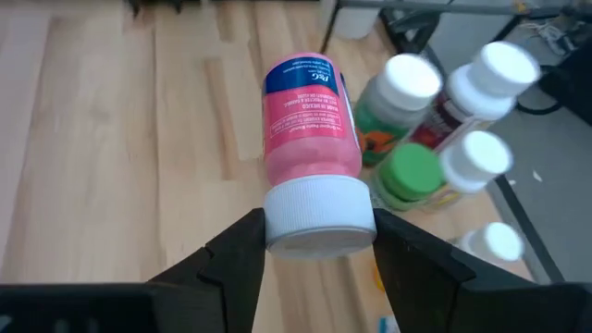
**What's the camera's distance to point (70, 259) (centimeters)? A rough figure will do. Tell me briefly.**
About 29 cm from the camera.

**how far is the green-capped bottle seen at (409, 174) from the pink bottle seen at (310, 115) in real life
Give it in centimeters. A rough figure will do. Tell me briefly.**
I get 16 cm.

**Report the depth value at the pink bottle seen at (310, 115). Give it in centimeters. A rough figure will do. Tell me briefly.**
Close to 10 cm.

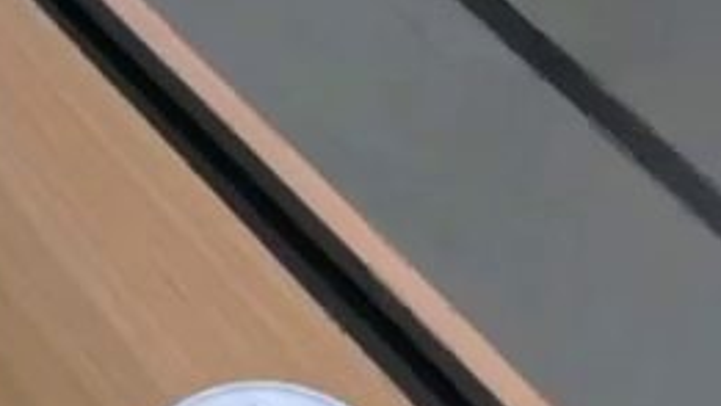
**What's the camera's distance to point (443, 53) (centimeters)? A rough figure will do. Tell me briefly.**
About 141 cm from the camera.

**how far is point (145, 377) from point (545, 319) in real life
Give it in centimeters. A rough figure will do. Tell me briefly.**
I get 111 cm.

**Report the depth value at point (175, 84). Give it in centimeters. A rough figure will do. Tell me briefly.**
Close to 24 cm.

